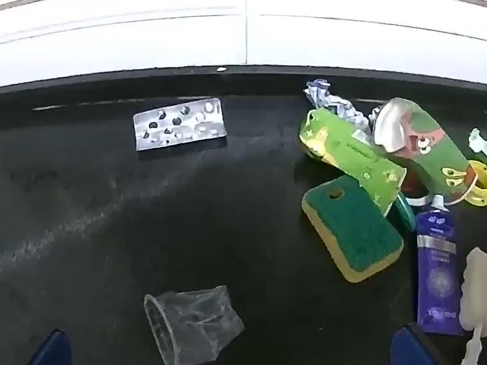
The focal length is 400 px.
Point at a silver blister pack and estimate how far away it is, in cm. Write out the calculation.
Position in the image: (179, 124)
Opposite edges: (134, 132), (223, 116)
Span in the image = sqrt((223 - 134)^2 + (132 - 116)^2) = 90 px
Real span: about 11.4 cm
Depth = focal length * real span / span in the image = 400 * 11.4 / 90 = 50.7 cm
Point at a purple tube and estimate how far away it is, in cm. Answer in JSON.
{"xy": [439, 271], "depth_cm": 35.5}
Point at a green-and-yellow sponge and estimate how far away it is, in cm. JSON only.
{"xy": [352, 229], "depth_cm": 36.7}
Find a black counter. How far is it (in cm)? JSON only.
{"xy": [97, 219], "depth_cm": 41.8}
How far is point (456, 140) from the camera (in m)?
0.468
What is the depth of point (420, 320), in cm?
33.6
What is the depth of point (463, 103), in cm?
49.4
